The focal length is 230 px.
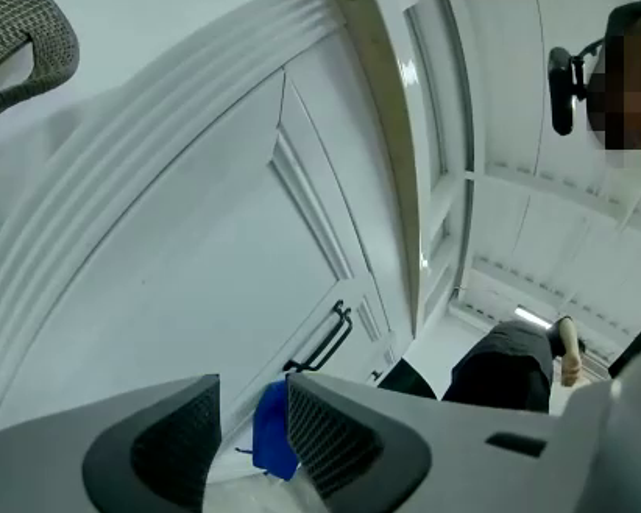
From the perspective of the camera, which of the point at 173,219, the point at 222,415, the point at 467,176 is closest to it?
the point at 173,219

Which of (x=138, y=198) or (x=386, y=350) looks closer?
(x=138, y=198)

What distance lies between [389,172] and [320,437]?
0.303m

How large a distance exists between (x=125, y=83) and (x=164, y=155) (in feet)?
0.155

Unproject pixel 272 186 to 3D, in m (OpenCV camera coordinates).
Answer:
(-0.038, -0.058, 0.184)

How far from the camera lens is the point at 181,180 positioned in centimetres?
12.6

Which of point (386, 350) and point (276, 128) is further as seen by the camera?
point (386, 350)

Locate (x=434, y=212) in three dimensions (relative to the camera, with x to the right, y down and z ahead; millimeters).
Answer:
(1082, -405, 2217)

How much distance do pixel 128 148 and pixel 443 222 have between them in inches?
135.95

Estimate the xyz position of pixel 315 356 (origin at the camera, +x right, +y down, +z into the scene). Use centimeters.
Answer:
(-0.3, 13.7, 31.3)

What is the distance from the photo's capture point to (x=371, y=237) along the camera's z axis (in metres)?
0.336

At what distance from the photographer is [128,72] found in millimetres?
79

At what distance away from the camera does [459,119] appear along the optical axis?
1929mm

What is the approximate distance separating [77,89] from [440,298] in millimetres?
4274

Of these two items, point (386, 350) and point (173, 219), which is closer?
point (173, 219)

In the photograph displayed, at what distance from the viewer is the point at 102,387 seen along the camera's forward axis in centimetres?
12.5

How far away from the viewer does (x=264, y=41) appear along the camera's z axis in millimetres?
128

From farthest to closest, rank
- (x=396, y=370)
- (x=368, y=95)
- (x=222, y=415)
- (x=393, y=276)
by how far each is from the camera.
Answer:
(x=396, y=370)
(x=393, y=276)
(x=222, y=415)
(x=368, y=95)

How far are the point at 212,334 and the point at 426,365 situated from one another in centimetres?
468.0

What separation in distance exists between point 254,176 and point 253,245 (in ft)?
0.190

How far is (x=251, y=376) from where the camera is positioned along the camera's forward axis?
0.881 feet

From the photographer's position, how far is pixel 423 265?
19.61 inches

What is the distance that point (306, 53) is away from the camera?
0.155 metres
